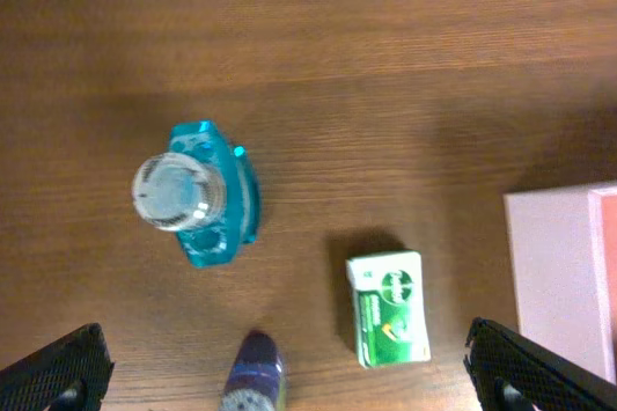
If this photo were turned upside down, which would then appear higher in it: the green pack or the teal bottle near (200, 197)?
The green pack
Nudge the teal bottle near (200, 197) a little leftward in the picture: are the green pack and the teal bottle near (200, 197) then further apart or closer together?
Further apart
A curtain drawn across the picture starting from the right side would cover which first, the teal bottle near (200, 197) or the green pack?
The green pack
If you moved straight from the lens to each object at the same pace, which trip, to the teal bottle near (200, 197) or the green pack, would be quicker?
The teal bottle
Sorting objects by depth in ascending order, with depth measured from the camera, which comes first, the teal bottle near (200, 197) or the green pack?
The teal bottle
